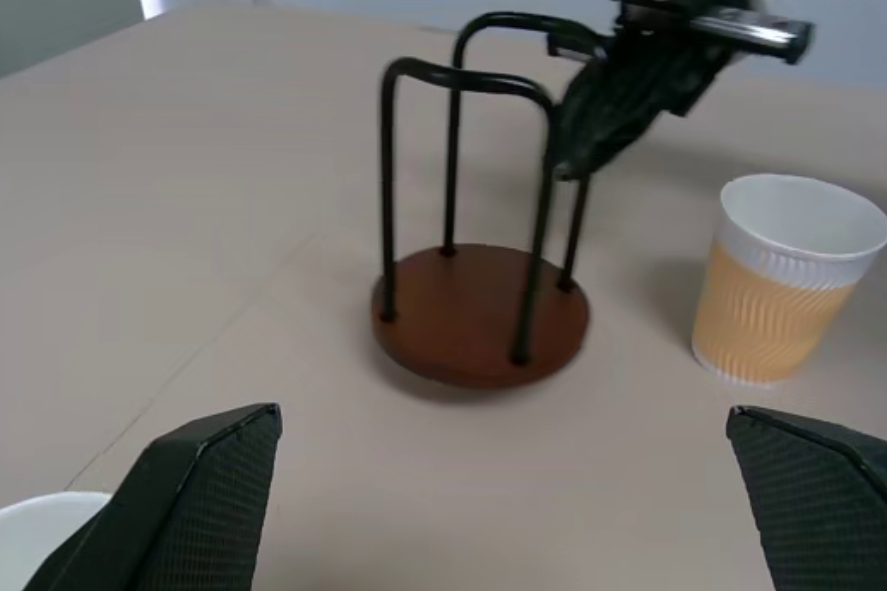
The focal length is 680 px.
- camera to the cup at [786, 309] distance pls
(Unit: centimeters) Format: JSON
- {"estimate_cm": 29.5}
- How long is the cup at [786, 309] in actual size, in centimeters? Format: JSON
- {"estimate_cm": 9.7}
